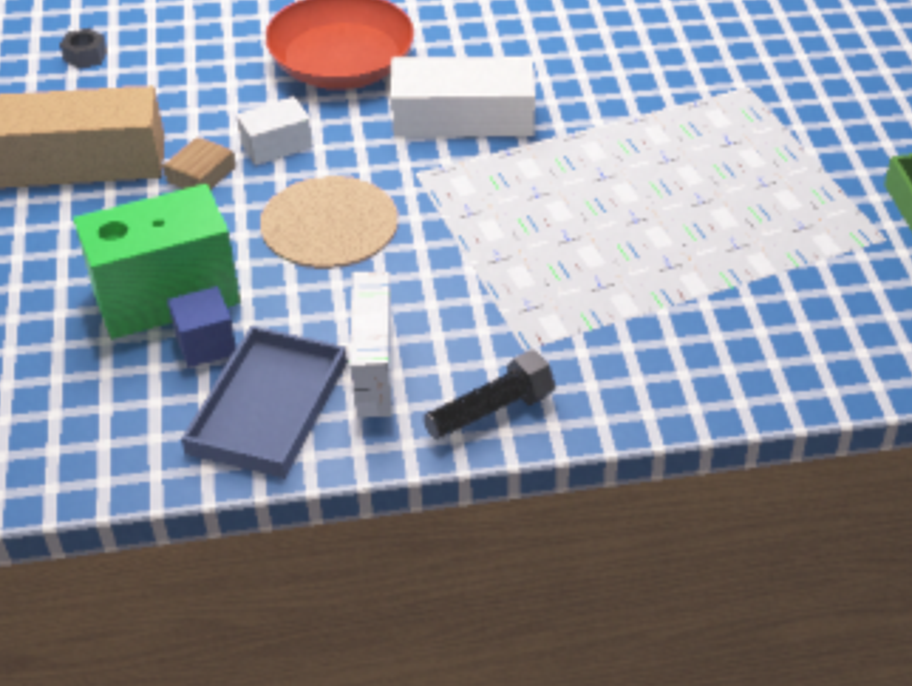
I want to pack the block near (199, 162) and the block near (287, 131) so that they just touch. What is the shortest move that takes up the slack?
1.4 centimetres
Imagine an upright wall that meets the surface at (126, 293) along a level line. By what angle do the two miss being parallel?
0 deg
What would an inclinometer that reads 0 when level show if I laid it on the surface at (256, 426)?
0 deg
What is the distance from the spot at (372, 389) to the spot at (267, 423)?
7.4 centimetres
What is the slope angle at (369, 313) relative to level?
0 deg
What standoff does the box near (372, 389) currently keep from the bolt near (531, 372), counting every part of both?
2.6 centimetres
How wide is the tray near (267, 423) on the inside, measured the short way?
6.3 centimetres
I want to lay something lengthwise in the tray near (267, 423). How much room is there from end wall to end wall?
10.3 centimetres
